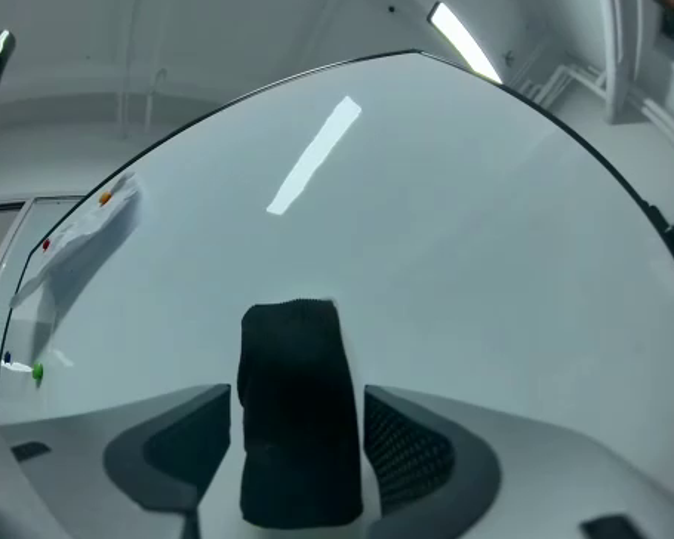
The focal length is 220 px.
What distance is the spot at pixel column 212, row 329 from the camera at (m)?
0.150 m
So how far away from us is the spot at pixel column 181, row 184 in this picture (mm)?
255 mm
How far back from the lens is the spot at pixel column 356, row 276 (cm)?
16.1 cm
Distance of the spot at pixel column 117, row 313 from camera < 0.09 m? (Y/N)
N
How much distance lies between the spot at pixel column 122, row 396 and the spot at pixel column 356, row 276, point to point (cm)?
22.9 cm
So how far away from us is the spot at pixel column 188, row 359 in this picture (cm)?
14.0 cm
